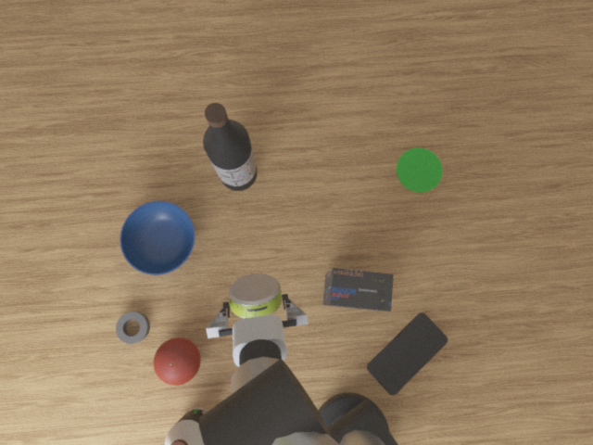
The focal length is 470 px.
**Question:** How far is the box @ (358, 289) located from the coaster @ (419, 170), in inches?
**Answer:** about 13.0 in

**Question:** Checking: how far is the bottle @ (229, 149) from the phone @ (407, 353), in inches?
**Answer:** about 19.7 in

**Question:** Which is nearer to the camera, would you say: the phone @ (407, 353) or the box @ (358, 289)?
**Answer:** the box

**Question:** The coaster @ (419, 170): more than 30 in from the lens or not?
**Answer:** yes

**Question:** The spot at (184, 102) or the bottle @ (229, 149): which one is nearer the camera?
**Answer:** the bottle @ (229, 149)

